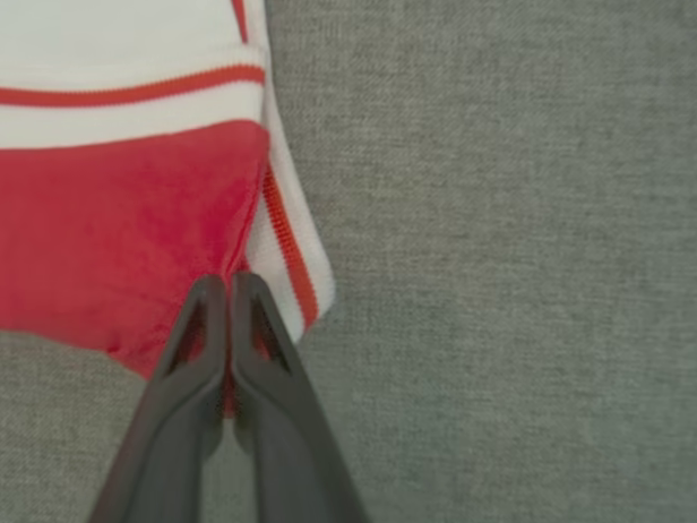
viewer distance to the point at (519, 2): 13.5 cm.
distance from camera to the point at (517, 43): 13.5 cm.
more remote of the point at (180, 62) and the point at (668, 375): The point at (668, 375).
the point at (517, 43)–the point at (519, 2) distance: 0.9 cm.
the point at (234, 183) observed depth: 11.8 cm.
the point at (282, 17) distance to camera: 12.8 cm.
